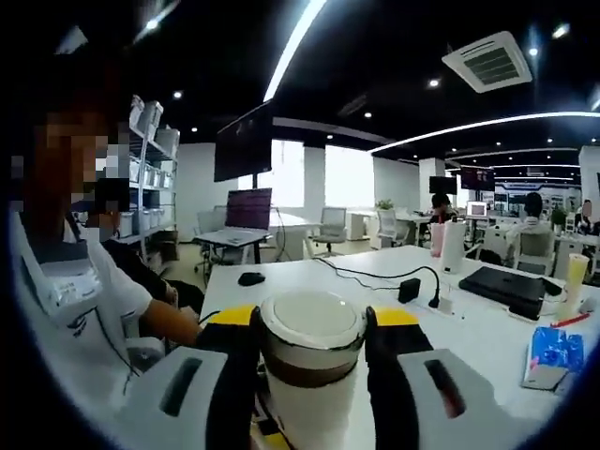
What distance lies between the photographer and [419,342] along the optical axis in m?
0.06

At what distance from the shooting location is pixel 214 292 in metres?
0.55

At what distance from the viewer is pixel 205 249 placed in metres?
2.17

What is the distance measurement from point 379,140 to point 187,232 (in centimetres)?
529.8

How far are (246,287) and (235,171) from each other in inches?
26.03

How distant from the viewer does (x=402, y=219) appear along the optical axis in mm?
3170

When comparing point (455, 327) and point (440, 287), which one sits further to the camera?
point (440, 287)

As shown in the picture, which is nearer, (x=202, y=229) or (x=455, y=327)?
(x=455, y=327)

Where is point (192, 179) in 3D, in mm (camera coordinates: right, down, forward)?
(-2801, -934, 4054)

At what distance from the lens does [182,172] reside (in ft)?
12.94

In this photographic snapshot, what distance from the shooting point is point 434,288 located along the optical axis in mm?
548

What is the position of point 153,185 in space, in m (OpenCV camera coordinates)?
(-2.111, -0.451, 2.015)

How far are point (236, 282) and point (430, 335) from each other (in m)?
0.62

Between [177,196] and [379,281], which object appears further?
[177,196]

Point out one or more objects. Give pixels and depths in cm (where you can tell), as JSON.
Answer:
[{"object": "cup lid", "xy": [312, 328], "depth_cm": 8.5}, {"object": "black cable", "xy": [375, 277]}]

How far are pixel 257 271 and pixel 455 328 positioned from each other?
727 millimetres

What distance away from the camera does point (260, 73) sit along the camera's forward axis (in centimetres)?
225.2

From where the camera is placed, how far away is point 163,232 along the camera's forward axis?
255.6 centimetres
